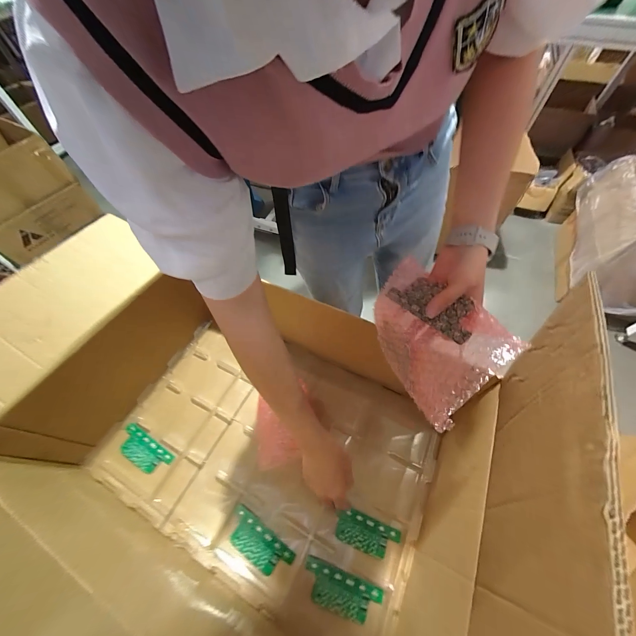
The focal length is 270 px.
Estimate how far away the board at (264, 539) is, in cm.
49.6
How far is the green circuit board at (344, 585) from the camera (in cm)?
45.3
